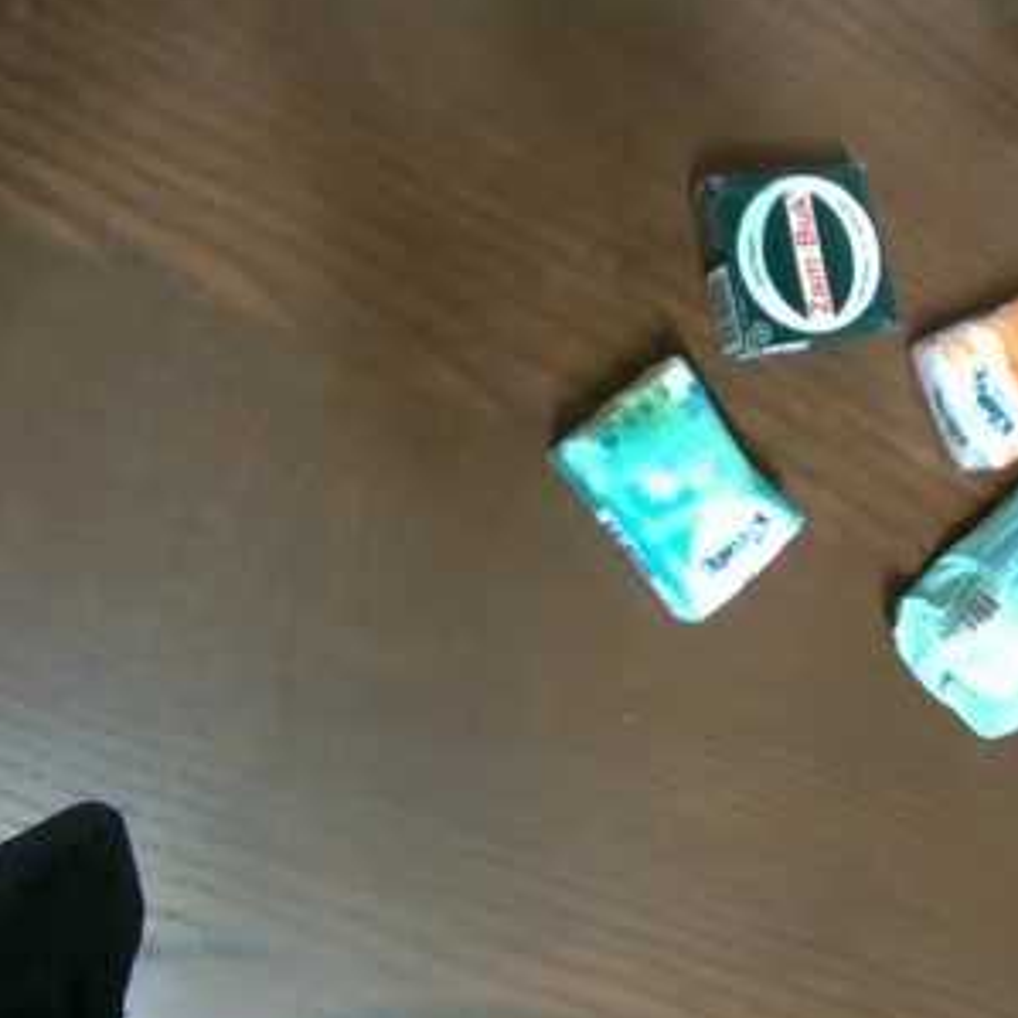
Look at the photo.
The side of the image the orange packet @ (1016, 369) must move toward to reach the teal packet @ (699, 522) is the left.
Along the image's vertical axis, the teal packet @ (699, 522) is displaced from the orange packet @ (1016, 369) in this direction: down.
